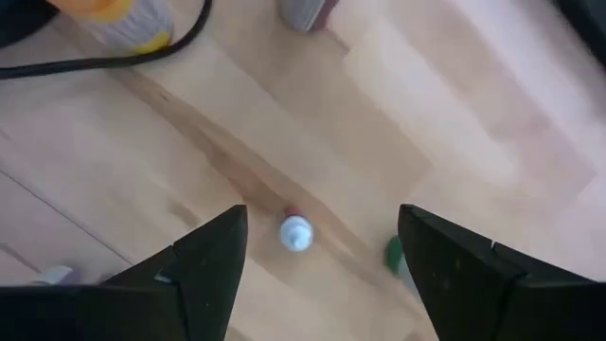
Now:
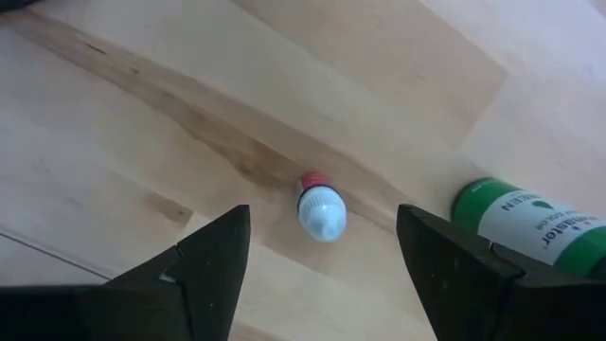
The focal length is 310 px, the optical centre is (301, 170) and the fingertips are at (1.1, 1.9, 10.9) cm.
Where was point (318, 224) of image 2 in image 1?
[293, 236]
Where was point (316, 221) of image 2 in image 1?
[292, 235]
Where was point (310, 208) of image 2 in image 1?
[290, 227]
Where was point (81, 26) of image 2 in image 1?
[161, 84]
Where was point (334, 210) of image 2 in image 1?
[305, 231]
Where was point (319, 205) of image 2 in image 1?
[296, 225]
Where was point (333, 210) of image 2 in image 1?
[305, 231]
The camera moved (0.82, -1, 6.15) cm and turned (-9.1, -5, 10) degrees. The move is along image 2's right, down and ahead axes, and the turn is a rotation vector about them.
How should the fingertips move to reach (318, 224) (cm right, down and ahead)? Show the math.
Match in image 1: (293, 236)
Lens distortion: small
Without the rotation = (293, 236) rotated by (9.1, 5, -10) degrees = (327, 184)
Parallax in y = 184 - 224 = -40 px
Pixels from centre = 184 - 170 = 14 px
Depth = (focal length * move down - pixels from centre * move ahead) / parallax = (310 * (-1) - 14 * 6.15) / (-40) = (-310 - 86.1) / (-40) = -396.1 / (-40) = 9.9 cm
Right of the camera = (x - centre x) * depth / focal length = (318 - 301) * 9.9 / 310 = 0.5 cm
Down from the camera = (y - centre y) * depth / focal length = (224 - 170) * 9.9 / 310 = 1.7 cm
Offset = (right, down, depth) - fingertips = (0.5, 1.7, 9.9) - (1.1, 1.9, 10.9) = (-0.6, -0.2, -1.0) cm
Would the fingertips close on that exact spot? yes
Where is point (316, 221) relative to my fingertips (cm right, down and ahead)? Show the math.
Match in image 1: (292, 235)
Lens distortion: small
Without the rotation = (292, 235) rotated by (9.1, 5, -10) degrees = (326, 183)
Parallax in y = 183 - 221 = -38 px
Pixels from centre = 183 - 170 = 13 px
Depth = (focal length * move down - pixels from centre * move ahead) / parallax = (310 * (-1) - 13 * 6.15) / (-38) = (-310 - 79.95) / (-38) = -389.95 / (-38) = 10.3 cm
Right of the camera = (x - centre x) * depth / focal length = (316 - 301) * 10.3 / 310 = 0.5 cm
Down from the camera = (y - centre y) * depth / focal length = (221 - 170) * 10.3 / 310 = 1.7 cm
Offset = (right, down, depth) - fingertips = (0.5, 1.7, 10.3) - (1.1, 1.9, 10.9) = (-0.6, -0.2, -0.6) cm
Would the fingertips close on that exact spot? yes
